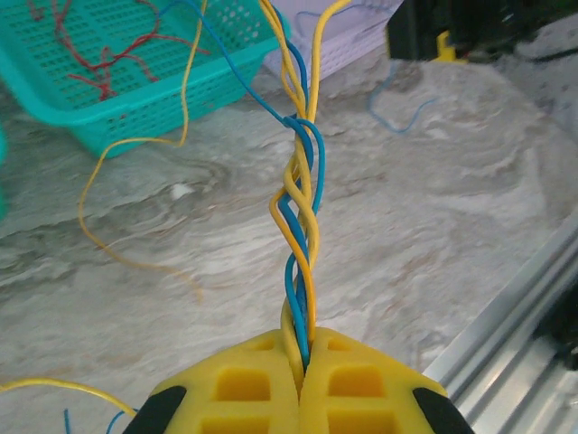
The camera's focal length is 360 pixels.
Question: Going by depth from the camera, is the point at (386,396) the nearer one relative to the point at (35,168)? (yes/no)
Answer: Yes

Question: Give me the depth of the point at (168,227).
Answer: Roughly 353 millimetres

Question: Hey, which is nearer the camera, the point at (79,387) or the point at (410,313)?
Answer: The point at (79,387)

